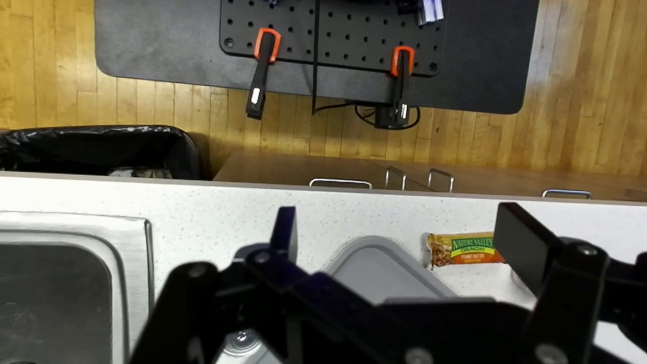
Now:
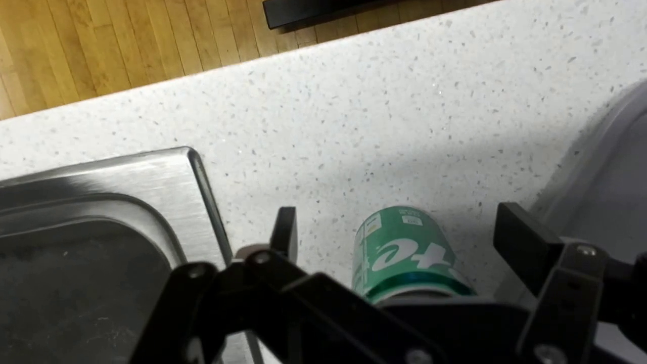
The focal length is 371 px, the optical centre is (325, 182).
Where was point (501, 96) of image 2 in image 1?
[306, 230]
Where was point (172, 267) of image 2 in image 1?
[113, 280]
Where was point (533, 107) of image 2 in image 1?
[318, 238]
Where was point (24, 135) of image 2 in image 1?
[40, 188]
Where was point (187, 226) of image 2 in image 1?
[132, 260]
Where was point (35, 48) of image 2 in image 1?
out of view
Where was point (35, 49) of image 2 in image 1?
out of view
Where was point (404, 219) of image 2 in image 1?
hidden
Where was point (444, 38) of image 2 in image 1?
[288, 199]
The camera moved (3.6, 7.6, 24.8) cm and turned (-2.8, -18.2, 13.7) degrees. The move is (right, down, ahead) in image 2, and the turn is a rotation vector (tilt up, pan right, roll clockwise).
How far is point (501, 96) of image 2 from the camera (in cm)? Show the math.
Same point in image 1: (306, 230)
Lens distortion: small
Without the rotation = (306, 230) rotated by (2.8, 18.2, -13.7) degrees = (435, 202)
Shift in y = 202 - 96 = 106 px
Pixels from centre = 202 - 182 = 20 px
Depth = (focal length * move down - pixels from centre * move ahead) / shift = (371 * 7.6 - 20 * 24.8) / 106 = (2819.6 - 496) / 106 = 2323.6 / 106 = 21.9 cm
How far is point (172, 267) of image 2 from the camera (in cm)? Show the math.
Same point in image 1: (113, 280)
Lens distortion: small
Without the rotation = (113, 280) rotated by (2.8, 18.2, -13.7) degrees = (273, 280)
Shift in x = 273 - 172 = 101 px
Pixels from centre = 273 - 325 = -52 px
Depth = (focal length * move right - pixels from centre * move ahead) / shift = (371 * 3.6 - (-52) * 24.8) / 101 = (1335.6 - (-1289.6)) / 101 = 2625.2 / 101 = 26.0 cm
